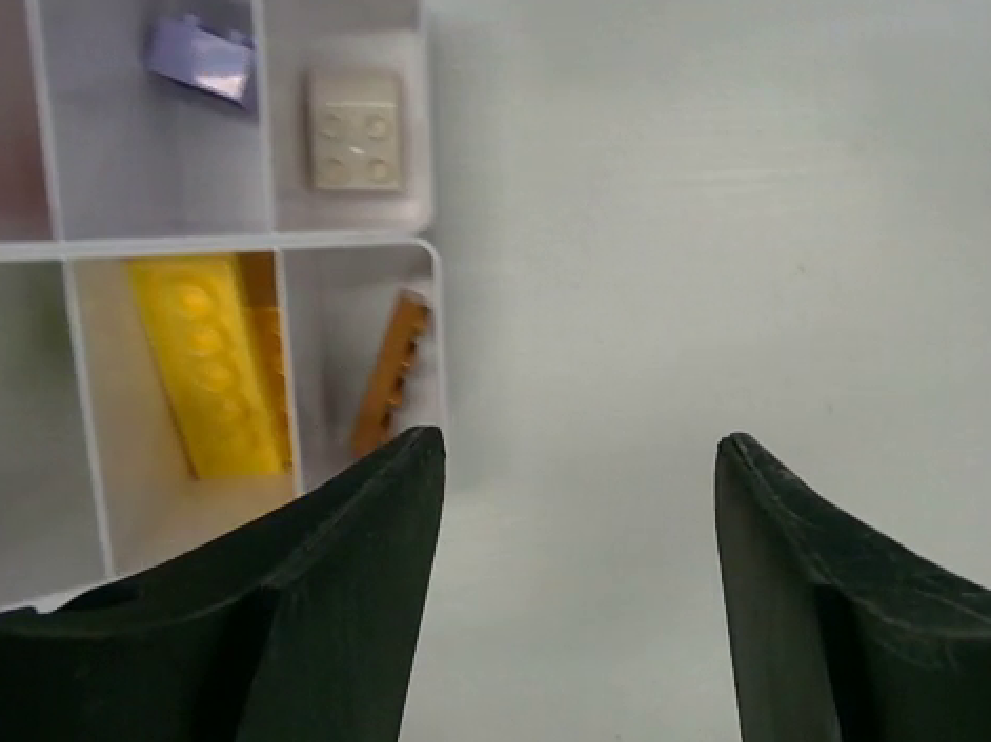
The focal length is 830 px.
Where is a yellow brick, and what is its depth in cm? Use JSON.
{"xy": [188, 297], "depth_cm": 26.7}
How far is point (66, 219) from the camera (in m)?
0.214
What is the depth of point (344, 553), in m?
0.097
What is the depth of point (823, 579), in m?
0.081
